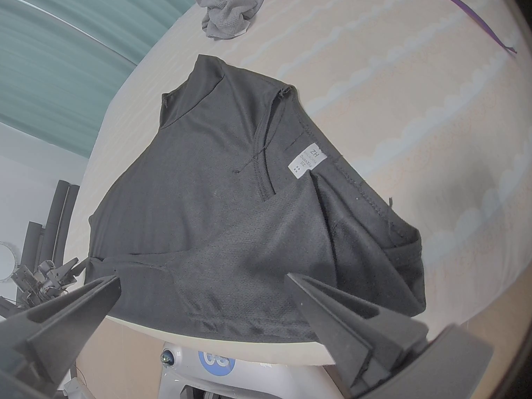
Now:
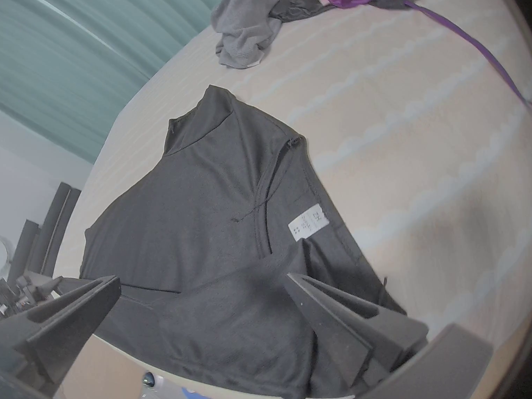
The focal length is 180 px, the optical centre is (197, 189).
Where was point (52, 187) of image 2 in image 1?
[51, 186]
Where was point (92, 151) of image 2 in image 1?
[87, 145]
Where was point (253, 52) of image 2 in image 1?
[239, 21]
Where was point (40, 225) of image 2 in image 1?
[44, 225]
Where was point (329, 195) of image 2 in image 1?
[324, 134]
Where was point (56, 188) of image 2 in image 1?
[55, 186]
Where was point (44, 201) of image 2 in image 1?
[45, 200]
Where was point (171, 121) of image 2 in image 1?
[164, 96]
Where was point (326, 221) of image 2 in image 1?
[324, 156]
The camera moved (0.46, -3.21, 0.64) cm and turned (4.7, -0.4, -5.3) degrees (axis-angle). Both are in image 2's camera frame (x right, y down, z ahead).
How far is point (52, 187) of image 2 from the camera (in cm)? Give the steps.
Same point in image 1: (51, 186)
Lens distortion: too large to triangulate
Depth by eye ≈ 197.9 cm
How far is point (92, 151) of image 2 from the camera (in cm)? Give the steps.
Same point in image 1: (87, 145)
Lens distortion: too large to triangulate
Depth by eye ≈ 233.5 cm
